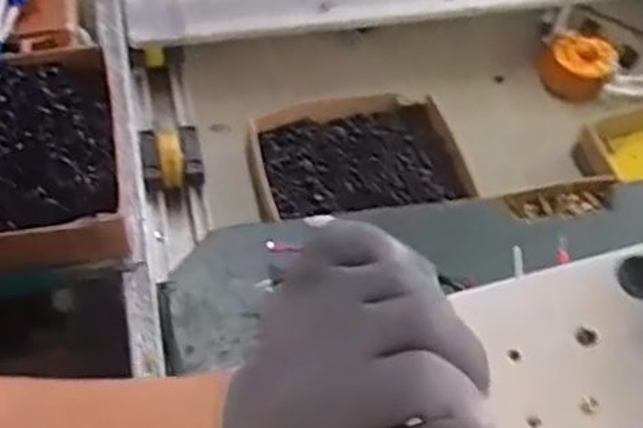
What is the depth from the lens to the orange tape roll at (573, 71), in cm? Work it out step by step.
Edge pixels: (538, 67), (618, 67)
Actual span parallel to the image plane: about 7.5 cm
Apparent span = 618 - 538 = 80 px
Focal length: about 800 px
Depth = focal length * actual span / apparent span = 800 * 7.5 / 80 = 75.0 cm
